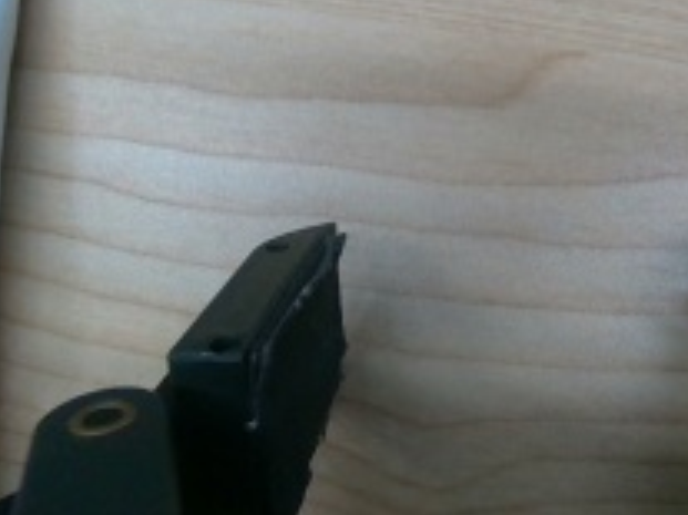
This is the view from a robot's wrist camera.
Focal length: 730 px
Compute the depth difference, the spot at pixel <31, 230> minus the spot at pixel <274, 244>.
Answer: Around 35 mm.
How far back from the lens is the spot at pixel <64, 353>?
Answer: Around 118 mm.
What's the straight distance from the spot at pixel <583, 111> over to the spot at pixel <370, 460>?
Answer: Around 66 mm.
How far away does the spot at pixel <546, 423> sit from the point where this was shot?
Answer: Around 102 mm.
